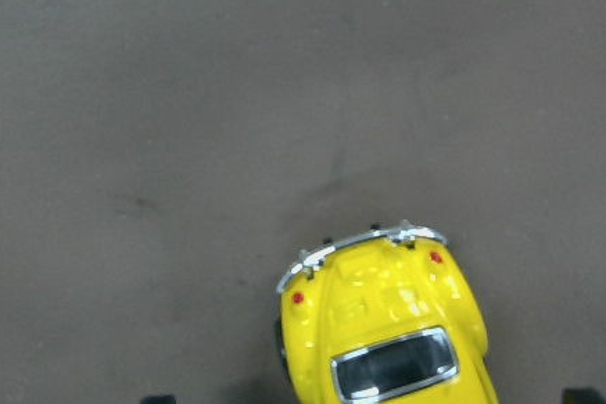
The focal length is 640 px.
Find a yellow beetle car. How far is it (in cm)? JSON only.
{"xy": [380, 333], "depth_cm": 13.6}
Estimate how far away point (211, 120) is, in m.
0.154
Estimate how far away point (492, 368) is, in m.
0.171
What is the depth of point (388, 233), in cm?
15.4
